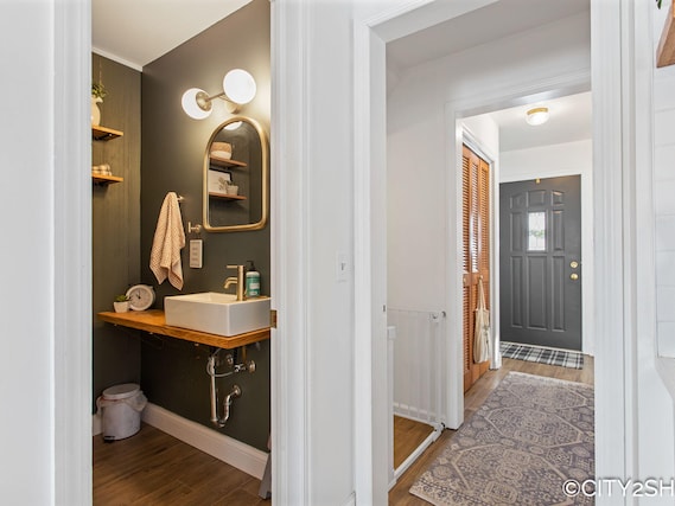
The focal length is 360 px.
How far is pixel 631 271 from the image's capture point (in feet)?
3.22

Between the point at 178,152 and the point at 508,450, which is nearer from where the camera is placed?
the point at 508,450

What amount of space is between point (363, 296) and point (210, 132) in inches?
58.7

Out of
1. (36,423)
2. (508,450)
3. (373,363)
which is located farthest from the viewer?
(508,450)

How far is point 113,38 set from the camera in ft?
7.62

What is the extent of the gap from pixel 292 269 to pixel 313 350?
0.98 feet

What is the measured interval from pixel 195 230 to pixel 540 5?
7.60ft

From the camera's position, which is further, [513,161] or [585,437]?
[513,161]

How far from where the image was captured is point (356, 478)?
149 centimetres

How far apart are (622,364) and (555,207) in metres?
3.67

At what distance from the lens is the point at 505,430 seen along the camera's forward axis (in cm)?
230

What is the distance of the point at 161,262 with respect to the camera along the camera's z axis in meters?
2.31

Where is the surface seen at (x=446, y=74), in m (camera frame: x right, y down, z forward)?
(0.74, -1.21, 2.40)

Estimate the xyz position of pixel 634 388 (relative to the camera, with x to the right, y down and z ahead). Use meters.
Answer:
(0.83, 0.38, 0.97)

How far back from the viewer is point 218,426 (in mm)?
2120

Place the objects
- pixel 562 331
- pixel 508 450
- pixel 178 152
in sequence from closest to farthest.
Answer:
pixel 508 450 → pixel 178 152 → pixel 562 331

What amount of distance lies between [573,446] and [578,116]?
2.83 metres

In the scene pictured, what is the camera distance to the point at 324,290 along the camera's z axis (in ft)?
4.40

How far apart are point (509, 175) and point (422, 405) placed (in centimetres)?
323

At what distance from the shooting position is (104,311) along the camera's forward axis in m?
2.50

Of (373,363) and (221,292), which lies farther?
(221,292)

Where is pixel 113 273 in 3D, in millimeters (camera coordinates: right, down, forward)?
(-1547, 139, 2552)

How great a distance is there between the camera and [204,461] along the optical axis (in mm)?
2080
